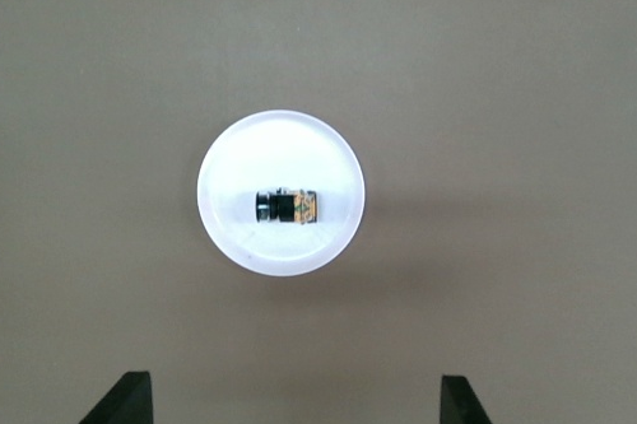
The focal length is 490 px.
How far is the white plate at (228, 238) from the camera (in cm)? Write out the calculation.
True span ≈ 18.7 cm
Opposite edges: (196, 192), (365, 192)
Span in pixels = 365 - 196 = 169 px
Distance = focal length × true span / span in pixels = 490 × 18.7 / 169 = 54.2 cm
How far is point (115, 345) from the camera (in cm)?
58.9
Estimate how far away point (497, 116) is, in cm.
55.3
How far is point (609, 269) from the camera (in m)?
0.59
